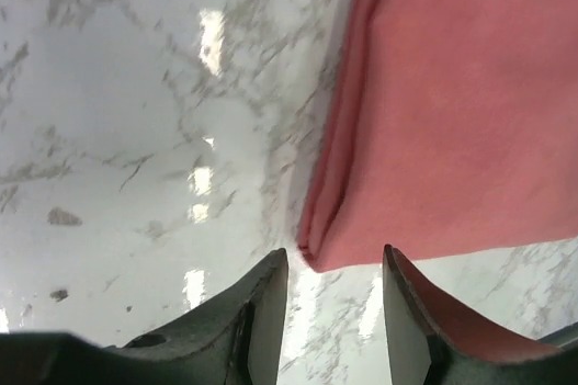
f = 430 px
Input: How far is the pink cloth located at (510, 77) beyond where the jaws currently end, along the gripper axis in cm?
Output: 8.3
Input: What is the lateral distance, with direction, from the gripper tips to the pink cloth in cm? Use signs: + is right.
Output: 7.9
